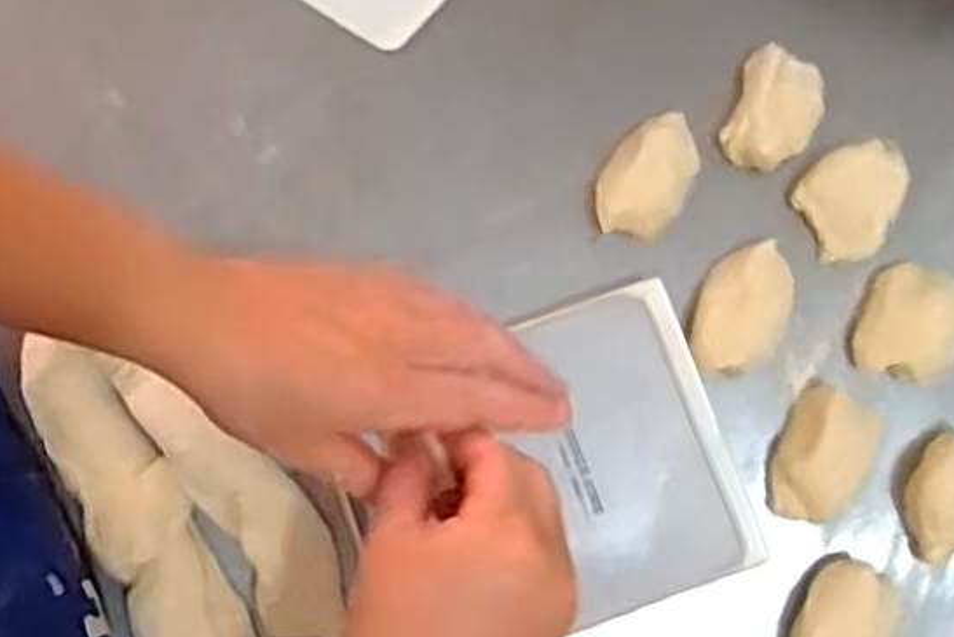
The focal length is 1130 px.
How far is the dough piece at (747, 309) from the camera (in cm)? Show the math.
Opposite edges: (742, 247), (742, 374)
True span ≈ 6.4 cm
Span in the image = 374 − 247 = 127 px
Distance = focal length × true span / span in the image = 1130 × 6.4 / 127 = 56.9 cm
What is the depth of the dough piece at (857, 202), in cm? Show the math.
Opposite edges: (851, 143), (851, 264)
True span ≈ 6.1 cm
Span in the image = 264 − 143 = 121 px
Distance = focal length × true span / span in the image = 1130 × 6.1 / 121 = 57.0 cm
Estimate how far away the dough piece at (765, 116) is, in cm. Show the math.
Opposite edges: (783, 47), (741, 170)
True span ≈ 6.7 cm
Span in the image = √((783 − 741)² + (170 − 47)²) = 130 px
Distance = focal length × true span / span in the image = 1130 × 6.7 / 130 = 58.2 cm
